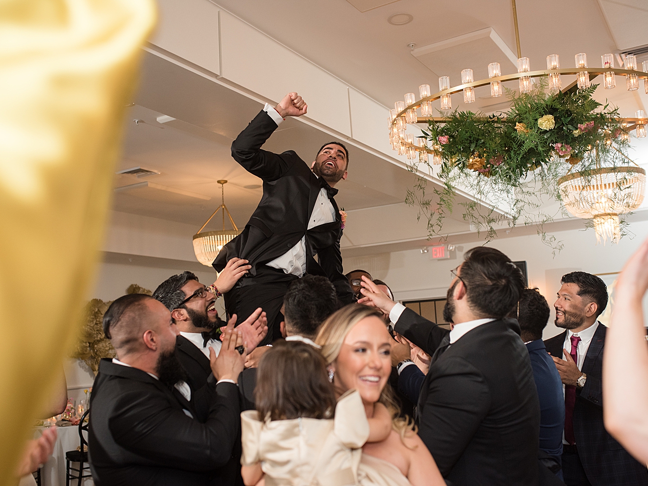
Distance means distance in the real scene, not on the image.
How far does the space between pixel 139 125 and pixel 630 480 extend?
5817mm

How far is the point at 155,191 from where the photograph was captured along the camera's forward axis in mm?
9170

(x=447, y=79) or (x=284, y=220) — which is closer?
(x=284, y=220)

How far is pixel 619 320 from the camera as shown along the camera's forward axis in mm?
1078

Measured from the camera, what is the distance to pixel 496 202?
4.56 metres

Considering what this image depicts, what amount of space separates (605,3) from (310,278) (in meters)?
3.57

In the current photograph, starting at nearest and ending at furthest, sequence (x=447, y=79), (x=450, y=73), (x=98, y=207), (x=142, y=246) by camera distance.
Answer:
(x=98, y=207), (x=447, y=79), (x=450, y=73), (x=142, y=246)

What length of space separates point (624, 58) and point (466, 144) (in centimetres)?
270

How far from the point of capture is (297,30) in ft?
15.6

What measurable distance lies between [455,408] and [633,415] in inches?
43.8

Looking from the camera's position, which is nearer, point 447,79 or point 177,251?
point 447,79

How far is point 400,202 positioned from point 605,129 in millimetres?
7146

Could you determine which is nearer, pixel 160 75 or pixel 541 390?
pixel 541 390

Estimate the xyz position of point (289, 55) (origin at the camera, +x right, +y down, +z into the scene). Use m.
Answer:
(-0.30, -1.63, 4.89)

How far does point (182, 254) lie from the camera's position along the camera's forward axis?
1140 centimetres

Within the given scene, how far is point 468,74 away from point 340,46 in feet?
4.86

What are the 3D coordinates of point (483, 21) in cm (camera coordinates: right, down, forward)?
(135, -187, 471)

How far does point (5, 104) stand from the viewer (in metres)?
0.21

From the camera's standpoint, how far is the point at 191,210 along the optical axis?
1060 centimetres

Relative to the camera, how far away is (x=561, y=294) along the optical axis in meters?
4.12

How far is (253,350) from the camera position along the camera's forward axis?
9.65 feet

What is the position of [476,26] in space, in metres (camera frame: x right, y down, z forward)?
(1.32, -1.86, 4.81)

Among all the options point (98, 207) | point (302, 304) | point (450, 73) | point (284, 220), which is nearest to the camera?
point (98, 207)
